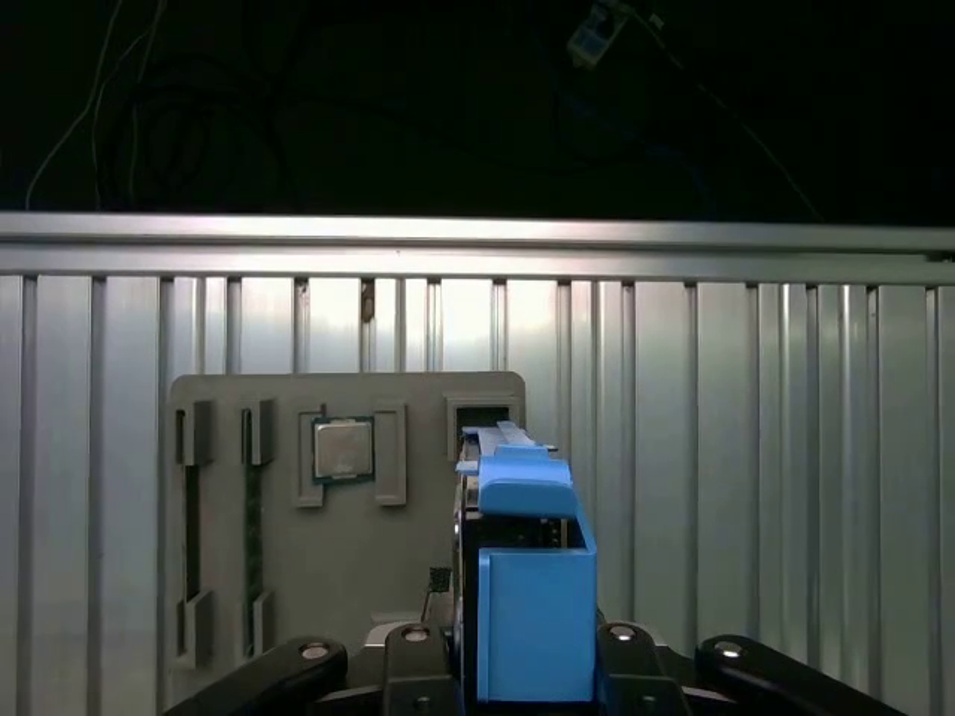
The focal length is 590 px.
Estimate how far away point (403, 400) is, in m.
0.35
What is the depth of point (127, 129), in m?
1.05
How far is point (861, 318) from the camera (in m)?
0.38
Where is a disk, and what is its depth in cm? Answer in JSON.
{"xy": [518, 575], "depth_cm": 10.4}
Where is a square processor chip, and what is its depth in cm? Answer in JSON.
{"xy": [343, 446], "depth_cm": 33.8}
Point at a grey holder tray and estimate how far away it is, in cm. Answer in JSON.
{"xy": [226, 515], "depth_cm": 34.2}
